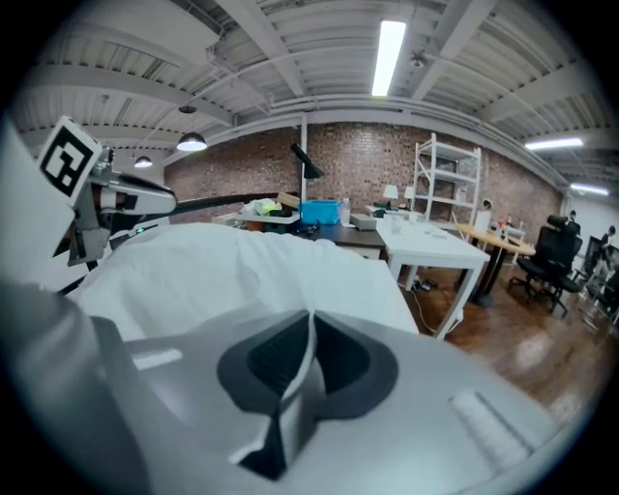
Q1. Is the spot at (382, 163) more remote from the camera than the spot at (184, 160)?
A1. No

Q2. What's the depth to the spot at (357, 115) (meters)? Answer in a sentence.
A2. The camera depth at the spot at (357, 115) is 2.16 metres.

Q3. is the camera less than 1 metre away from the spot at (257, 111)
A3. No

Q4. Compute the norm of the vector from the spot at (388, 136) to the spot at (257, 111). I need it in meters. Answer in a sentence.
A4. The distance of the spot at (388, 136) from the spot at (257, 111) is about 2.90 metres.

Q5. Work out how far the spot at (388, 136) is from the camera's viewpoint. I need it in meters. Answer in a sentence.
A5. The distance from the camera to the spot at (388, 136) is 2.17 metres.

